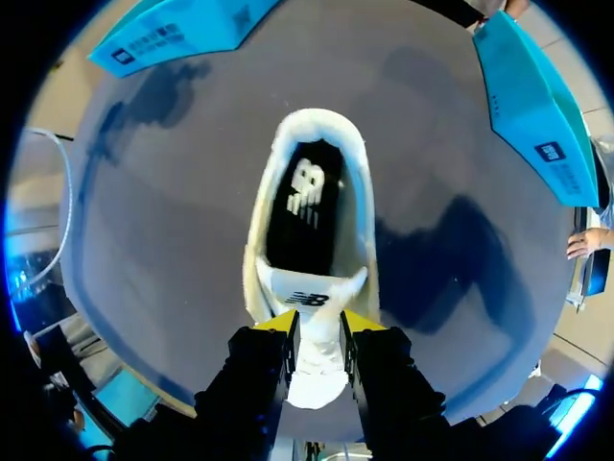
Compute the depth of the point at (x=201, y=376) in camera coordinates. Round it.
Roughly 9 inches from the viewpoint.
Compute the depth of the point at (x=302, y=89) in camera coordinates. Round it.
Roughly 8 inches from the viewpoint.
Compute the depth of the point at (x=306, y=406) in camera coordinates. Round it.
Roughly 7 inches from the viewpoint.
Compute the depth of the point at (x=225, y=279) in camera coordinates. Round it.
Roughly 8 inches from the viewpoint.
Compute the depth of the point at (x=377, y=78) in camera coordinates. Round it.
Roughly 8 inches from the viewpoint.
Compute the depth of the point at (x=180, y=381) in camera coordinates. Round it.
Roughly 9 inches from the viewpoint.
